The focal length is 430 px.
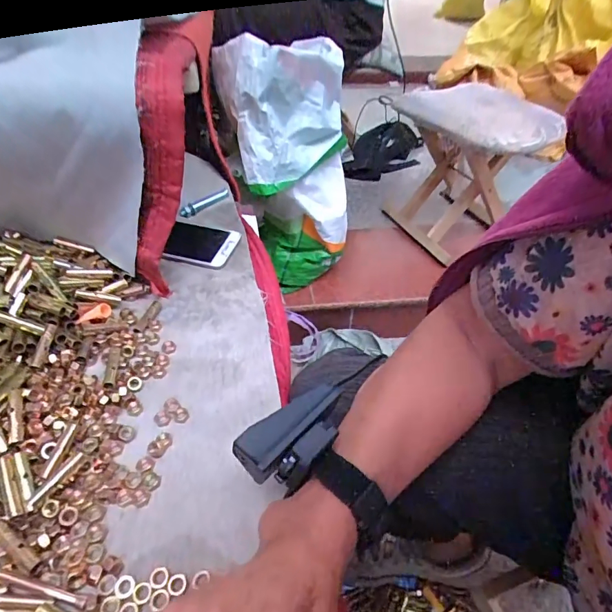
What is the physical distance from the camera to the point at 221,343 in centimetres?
42.5

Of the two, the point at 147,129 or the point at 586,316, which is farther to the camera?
the point at 147,129

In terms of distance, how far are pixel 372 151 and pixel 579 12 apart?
119.1 centimetres

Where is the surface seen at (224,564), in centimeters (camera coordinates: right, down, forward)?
(-5.5, 17.5, 28.9)

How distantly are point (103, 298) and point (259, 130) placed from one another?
15.49 inches

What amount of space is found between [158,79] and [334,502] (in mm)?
356

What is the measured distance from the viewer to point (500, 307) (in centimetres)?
28.2

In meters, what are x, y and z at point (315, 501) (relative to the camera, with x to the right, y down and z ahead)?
(0.006, 0.115, 0.252)

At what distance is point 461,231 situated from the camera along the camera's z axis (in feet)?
3.535

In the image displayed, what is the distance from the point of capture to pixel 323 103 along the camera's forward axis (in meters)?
0.766

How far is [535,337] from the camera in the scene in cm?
27.3

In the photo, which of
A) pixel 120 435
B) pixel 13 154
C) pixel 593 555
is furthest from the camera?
pixel 13 154

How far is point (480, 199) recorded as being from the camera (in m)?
1.042

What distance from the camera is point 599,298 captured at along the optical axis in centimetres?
23.8

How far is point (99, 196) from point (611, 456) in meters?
0.469

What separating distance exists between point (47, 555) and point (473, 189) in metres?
1.042

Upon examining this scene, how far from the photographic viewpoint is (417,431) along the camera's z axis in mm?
287

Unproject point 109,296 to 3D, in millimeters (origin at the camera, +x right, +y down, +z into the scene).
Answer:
(-206, -10, 449)

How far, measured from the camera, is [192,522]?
305 mm

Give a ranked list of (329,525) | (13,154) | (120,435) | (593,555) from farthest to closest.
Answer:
1. (13,154)
2. (120,435)
3. (593,555)
4. (329,525)

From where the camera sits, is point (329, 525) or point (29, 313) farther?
point (29, 313)

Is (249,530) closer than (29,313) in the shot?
Yes

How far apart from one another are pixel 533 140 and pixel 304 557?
0.928 meters
